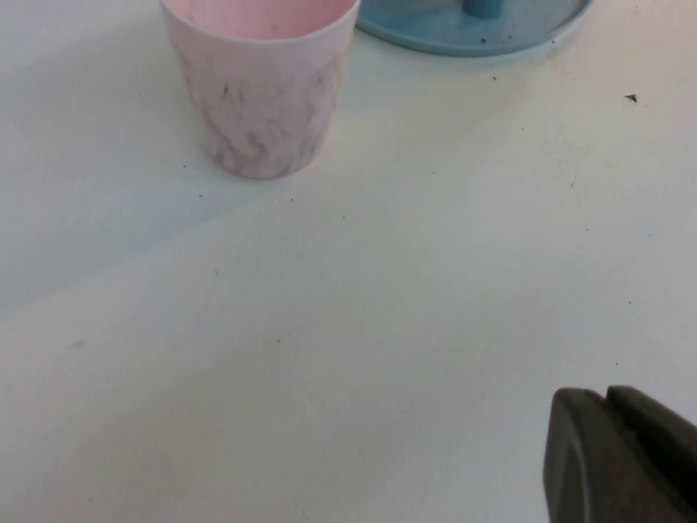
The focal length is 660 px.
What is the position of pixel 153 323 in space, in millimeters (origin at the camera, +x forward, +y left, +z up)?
(263, 76, -21)

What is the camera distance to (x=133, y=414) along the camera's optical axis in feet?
0.79

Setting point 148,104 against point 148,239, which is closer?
point 148,239

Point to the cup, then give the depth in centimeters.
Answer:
(261, 82), 23.9 centimeters

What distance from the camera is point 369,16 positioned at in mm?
370

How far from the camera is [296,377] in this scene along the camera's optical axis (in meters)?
0.26

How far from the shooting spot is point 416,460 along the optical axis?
0.785 feet

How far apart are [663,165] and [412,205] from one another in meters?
0.13

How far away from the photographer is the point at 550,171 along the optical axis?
0.32 m

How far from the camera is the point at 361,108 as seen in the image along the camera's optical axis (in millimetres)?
340

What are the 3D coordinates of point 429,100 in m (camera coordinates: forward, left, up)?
(0.345, -0.045, 0.089)

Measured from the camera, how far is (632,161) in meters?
0.33

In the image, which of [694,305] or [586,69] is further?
[586,69]

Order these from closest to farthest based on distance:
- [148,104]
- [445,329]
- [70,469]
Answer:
[70,469]
[445,329]
[148,104]

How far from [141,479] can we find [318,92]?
0.16 m

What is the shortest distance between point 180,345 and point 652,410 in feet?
0.63

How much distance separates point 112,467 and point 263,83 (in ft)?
0.48

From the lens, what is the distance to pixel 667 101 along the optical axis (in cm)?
35.7
